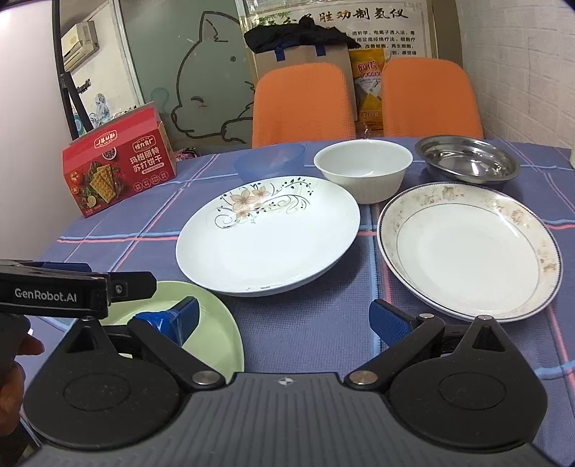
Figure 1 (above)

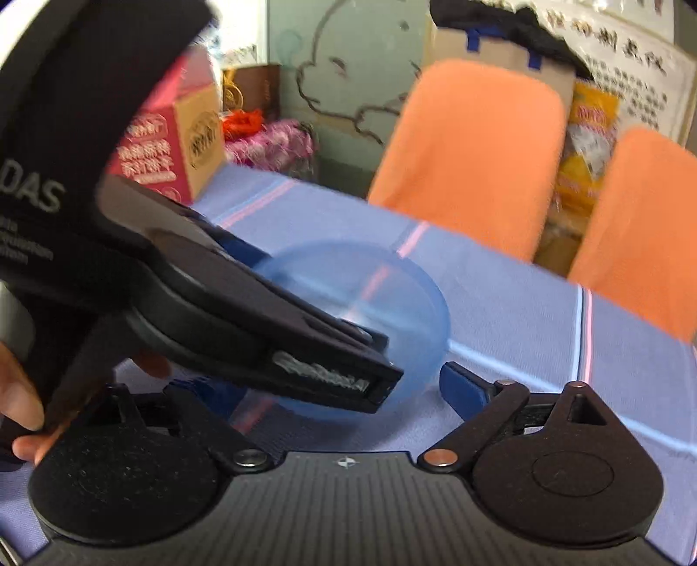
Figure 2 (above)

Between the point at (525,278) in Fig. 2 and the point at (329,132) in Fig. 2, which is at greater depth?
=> the point at (329,132) in Fig. 2
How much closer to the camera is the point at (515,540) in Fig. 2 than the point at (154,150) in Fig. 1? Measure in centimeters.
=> 41.6 centimeters
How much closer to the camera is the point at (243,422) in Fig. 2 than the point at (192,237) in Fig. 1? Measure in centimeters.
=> 11.3 centimeters
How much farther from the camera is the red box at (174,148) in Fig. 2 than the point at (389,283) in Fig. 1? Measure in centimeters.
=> 7.2 centimeters
